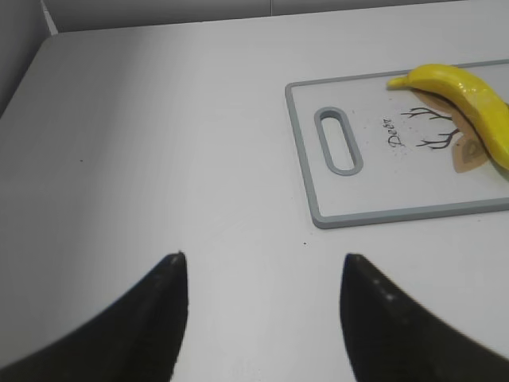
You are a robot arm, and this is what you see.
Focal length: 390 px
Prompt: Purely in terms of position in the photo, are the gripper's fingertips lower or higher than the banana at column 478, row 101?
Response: Lower

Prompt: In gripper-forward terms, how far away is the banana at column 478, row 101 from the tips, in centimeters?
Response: 34.1 centimeters

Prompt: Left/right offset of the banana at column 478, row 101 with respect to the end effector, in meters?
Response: Right 0.242 meters

